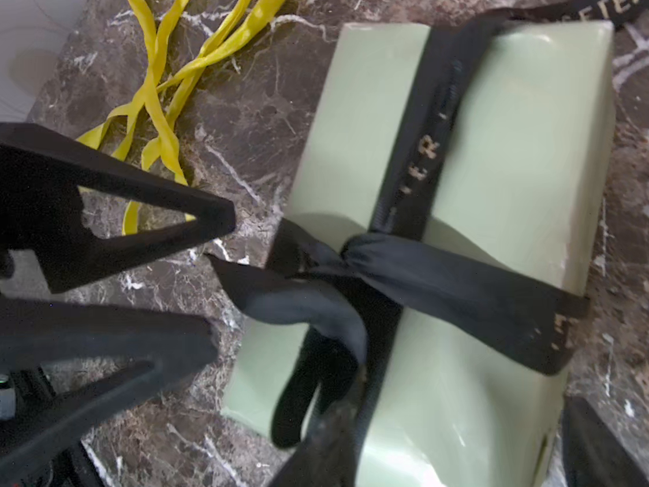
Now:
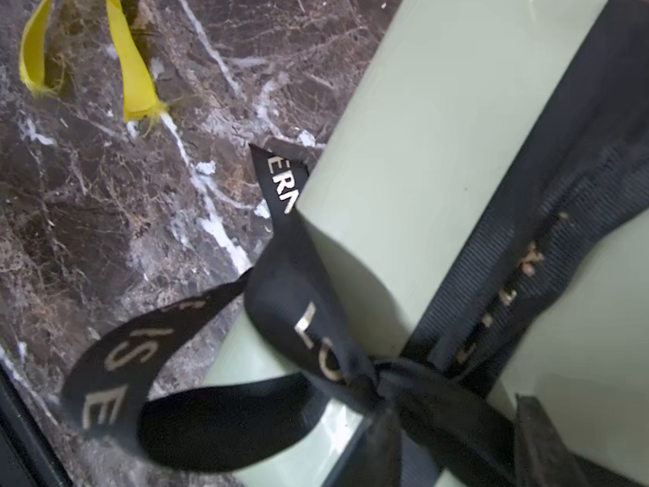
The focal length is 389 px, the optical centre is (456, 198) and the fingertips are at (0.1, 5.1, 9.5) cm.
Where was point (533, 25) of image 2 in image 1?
[392, 61]
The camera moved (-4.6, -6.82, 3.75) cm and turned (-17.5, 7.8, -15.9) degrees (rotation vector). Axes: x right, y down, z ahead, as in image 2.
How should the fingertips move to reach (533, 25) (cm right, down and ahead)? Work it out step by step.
Match in image 1: (392, 61)
Lens distortion: small
With the camera's turn undone = (392, 61) rotated by (17.5, -7.8, 15.9) degrees = (387, -124)
Disparity in y = -124 - 25 = -149 px
Pixels from centre = -124 - 198 = -322 px
Depth = (focal length * move down - pixels from centre * move ahead) / disparity = (389 * (-6.82) - (-322) * 3.75) / (-149) = (-2652.98 - (-1207.5)) / (-149) = -1445.48 / (-149) = 9.7 cm
Right of the camera ~ 1.9 cm
Down from the camera ~ -4.0 cm
From the fingertips = (right, down, depth) - fingertips = (1.9, -4.0, 9.7) - (0.1, 5.1, 9.5) = (1.8, -9.1, 0.2) cm
Would the fingertips close on that exact spot? no
